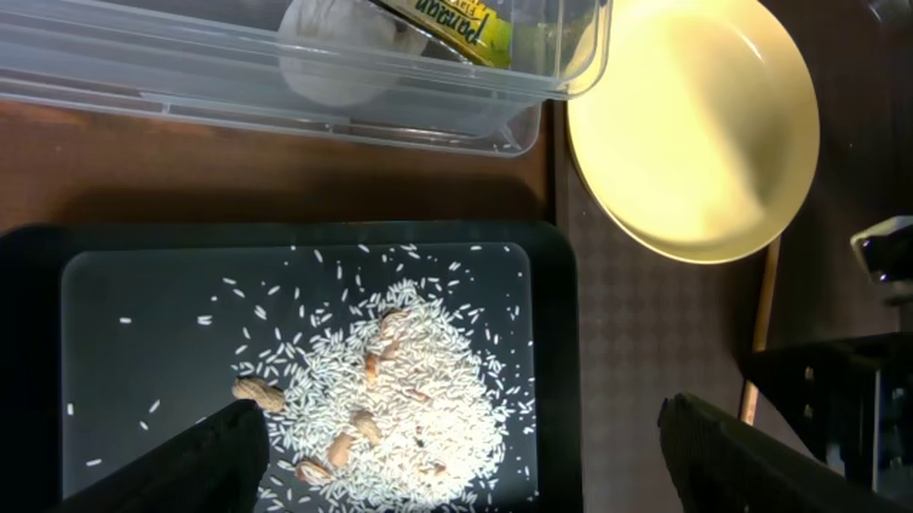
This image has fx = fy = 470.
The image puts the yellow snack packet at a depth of 266mm.
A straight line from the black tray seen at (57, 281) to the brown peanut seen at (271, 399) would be 119mm long.
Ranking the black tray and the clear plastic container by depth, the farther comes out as the black tray.
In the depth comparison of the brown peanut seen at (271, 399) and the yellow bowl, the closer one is the brown peanut.
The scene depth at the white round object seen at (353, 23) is 236mm.
